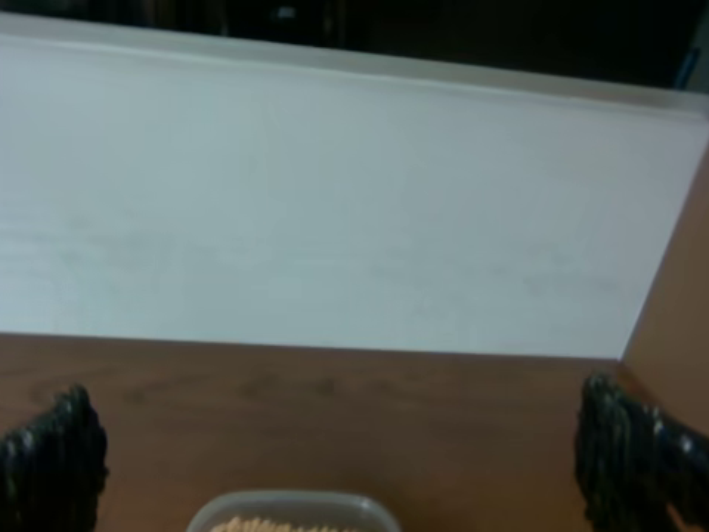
In this picture, how far from the camera is the surface at (597, 108)?
A) 57.3 cm
B) 112.6 cm
C) 14.8 cm
D) 29.1 cm
Answer:
A) 57.3 cm
In this picture, how far from the camera is the surface at (567, 238)?
A) 198.2 cm
B) 113.1 cm
C) 64.5 cm
Answer:
C) 64.5 cm
In this picture, how far from the camera is the surface at (312, 43)?
A) 33.2 cm
B) 19.3 cm
C) 11.2 cm
D) 57.1 cm
Answer:
D) 57.1 cm
In this picture, how far from the camera is the surface at (467, 467)?
A) 50.9 cm
B) 23.5 cm
Answer:
A) 50.9 cm
In this picture, how far from the camera is the surface at (528, 240)?
A) 63.7 cm
B) 29.4 cm
Answer:
A) 63.7 cm
In this picture, how far from the camera is the surface at (420, 303)?
A) 65.7 cm
B) 31.3 cm
Answer:
A) 65.7 cm
Find the depth of the surface at (189, 254).
A) 117.2 cm
B) 28.3 cm
C) 57.6 cm
D) 238.6 cm
Answer:
C) 57.6 cm
